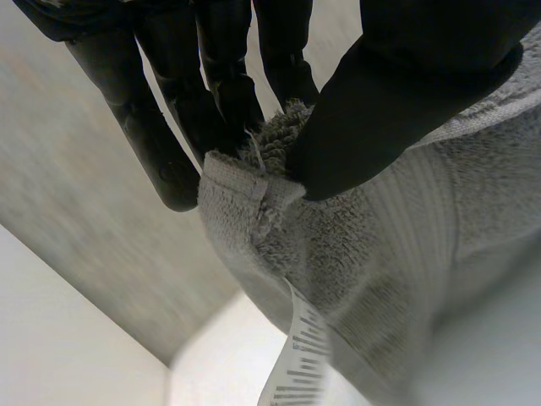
distance from camera to the surface at (x=168, y=228)?

~68.0 cm

For my depth test, please say which of the surface at (x=150, y=241) and the surface at (x=228, y=372) is the farther object.

the surface at (x=150, y=241)

what is distance of the surface at (x=234, y=288) to the camera

~72.6 cm

what depth is the surface at (x=151, y=379) at

~60.3 cm

What's the range from the camera to the surface at (x=73, y=284)?

~64.7 cm

How far back from the lens is the surface at (x=30, y=187)?

~60.9 cm

